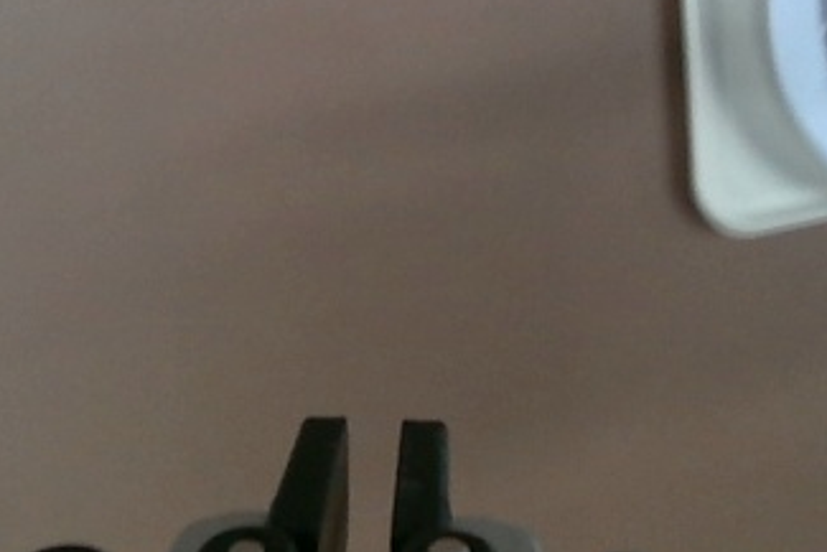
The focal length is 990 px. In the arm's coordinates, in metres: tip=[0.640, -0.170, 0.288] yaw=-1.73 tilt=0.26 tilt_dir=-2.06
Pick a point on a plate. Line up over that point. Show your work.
Plate: at (823, 13)
Spot straight below the gripper: (251, 172)
Gap right in the picture ≈ 0.280 m
Gap up in the picture ≈ 0.065 m
Picture right, in the arm's axes = (cos(yaw), sin(yaw)) = (cos(-1.73), sin(-1.73)) = (-0.159, -0.987)
Picture up, in the arm's axes = (-sin(yaw), cos(yaw)) = (0.987, -0.159)
Move = gap right · picture right + gap up · picture up = 0.280 · (-0.159, -0.987) + 0.065 · (0.987, -0.159) = (0.020, -0.287) m
Goal = tip + move = (0.640, -0.170) + (0.020, -0.287) = (0.660, -0.457) m
Distance to move = √(0.020² + (-0.287)²) = 0.288 m
Lined up before the move (within 0.02 m)? 0.288 ≥ 0.02, so no
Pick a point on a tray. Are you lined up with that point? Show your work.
Tray: at (736, 169)
Spot straight below the gripper: (251, 172)
Gap right in the picture ≈ 0.244 m
Gap up in the picture ≈ -0.013 m
Picture right, in the arm's axes = (cos(yaw), sin(yaw)) = (cos(-1.73), sin(-1.73)) = (-0.159, -0.987)
Picture up, in the arm's axes = (-sin(yaw), cos(yaw)) = (0.987, -0.159)
Move = gap right · picture right + gap up · picture up = 0.244 · (-0.159, -0.987) + (-0.013) · (0.987, -0.159) = (-0.052, -0.239) m
Goal = tip + move = (0.640, -0.170) + (-0.052, -0.239) = (0.588, -0.409) m
Distance to move = √((-0.052)² + (-0.239)²) = 0.245 m
Lined up (within 0.02 m)? 0.245 ≥ 0.02, so no
